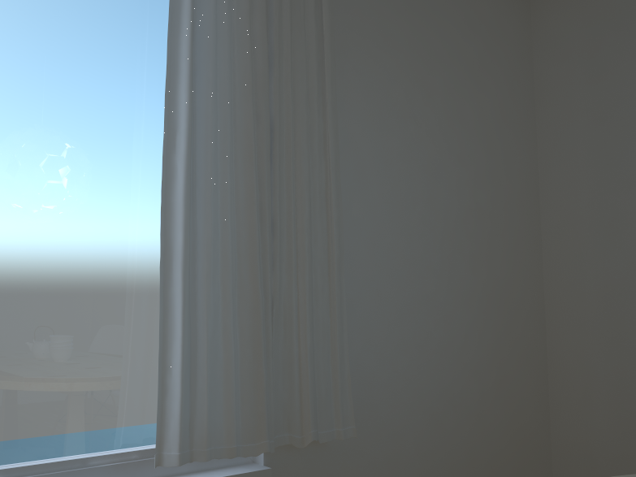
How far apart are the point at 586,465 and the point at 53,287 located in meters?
2.57

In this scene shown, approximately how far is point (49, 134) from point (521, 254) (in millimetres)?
2313

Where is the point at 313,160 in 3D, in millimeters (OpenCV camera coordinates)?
(-19, -292, 2681)

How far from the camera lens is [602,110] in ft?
11.3

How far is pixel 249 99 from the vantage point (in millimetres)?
2471

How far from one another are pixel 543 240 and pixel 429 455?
50.0 inches

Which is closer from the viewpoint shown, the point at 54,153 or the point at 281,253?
the point at 54,153

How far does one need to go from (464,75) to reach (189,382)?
197 centimetres

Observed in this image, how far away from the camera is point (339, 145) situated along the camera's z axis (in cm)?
285

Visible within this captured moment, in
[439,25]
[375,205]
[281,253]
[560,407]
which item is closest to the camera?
[281,253]

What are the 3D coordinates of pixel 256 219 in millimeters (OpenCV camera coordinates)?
(-210, -64, 2429)

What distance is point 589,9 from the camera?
3.51 meters

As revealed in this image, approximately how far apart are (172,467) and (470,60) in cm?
225

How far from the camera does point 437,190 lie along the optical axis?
320 cm

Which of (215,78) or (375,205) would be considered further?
(375,205)

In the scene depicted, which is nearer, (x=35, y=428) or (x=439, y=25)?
(x=35, y=428)

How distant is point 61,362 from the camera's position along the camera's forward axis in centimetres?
219

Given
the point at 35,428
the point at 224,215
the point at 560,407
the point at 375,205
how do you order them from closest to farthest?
the point at 35,428, the point at 224,215, the point at 375,205, the point at 560,407

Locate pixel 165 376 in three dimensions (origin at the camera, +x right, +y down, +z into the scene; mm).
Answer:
(-479, 432, 2258)

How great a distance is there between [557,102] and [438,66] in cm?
75

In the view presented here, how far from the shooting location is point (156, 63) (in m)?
2.46

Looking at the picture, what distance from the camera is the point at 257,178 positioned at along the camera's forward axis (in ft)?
8.14

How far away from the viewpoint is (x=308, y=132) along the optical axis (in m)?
2.66
